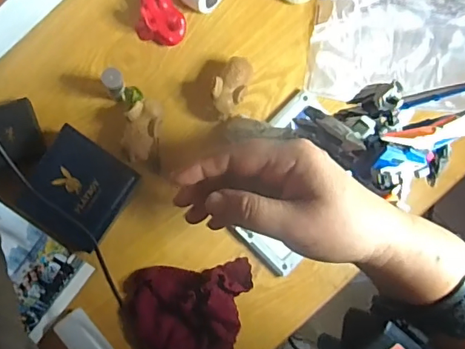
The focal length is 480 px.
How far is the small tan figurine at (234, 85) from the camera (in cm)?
62.1
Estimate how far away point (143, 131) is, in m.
0.597
